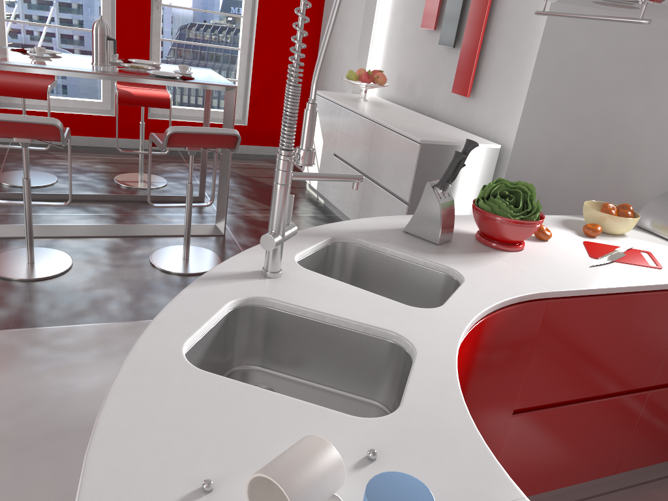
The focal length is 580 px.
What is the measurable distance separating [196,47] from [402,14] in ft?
6.88

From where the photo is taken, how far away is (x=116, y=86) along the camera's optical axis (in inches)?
177

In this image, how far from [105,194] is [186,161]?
4.71 ft

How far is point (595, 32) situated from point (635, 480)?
6.81 ft

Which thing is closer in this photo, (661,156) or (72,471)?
(72,471)

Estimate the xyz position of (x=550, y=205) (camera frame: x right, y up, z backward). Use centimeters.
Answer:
(119, 25, -316)

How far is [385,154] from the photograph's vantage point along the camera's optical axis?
3866 mm

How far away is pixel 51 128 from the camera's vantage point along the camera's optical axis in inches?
108

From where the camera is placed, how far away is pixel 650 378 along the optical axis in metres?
1.95

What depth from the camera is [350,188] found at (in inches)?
172

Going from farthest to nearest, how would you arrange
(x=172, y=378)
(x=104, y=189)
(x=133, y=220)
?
(x=104, y=189) > (x=133, y=220) > (x=172, y=378)

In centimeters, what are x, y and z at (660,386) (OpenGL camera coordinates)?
(114, -47, -202)

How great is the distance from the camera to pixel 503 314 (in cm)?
150

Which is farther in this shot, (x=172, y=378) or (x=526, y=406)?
(x=526, y=406)

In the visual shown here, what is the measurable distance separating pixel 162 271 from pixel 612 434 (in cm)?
241

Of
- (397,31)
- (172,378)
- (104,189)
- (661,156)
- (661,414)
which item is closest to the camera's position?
(172,378)

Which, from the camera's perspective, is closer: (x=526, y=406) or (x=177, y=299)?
(x=177, y=299)

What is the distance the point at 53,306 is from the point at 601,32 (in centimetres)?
298

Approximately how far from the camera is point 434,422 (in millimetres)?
970

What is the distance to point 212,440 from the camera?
2.80ft

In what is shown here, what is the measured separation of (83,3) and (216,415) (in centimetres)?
536

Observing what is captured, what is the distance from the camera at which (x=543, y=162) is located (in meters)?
3.21

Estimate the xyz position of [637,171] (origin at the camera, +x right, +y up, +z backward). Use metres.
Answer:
(1.40, 0.36, -2.68)
